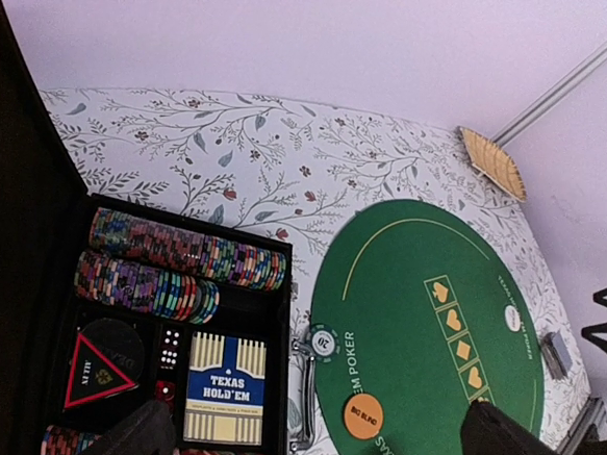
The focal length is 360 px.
Q: How far should the end effector advance along its axis to be level with the orange disc?
A: 16.8 centimeters
Q: How far should the end effector advance along its axis to be level with the metal handle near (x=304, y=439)?
A: 12.7 centimeters
Q: How far is the metal handle laterally from where the fingertips are?
A: 1.2 centimeters to the left
Q: In the left-right direction, how far is the orange disc from the fingers?
A: 4.7 centimeters to the right
Q: The metal handle: does the gripper go up or down in its camera picture to point straight at it?
A: down
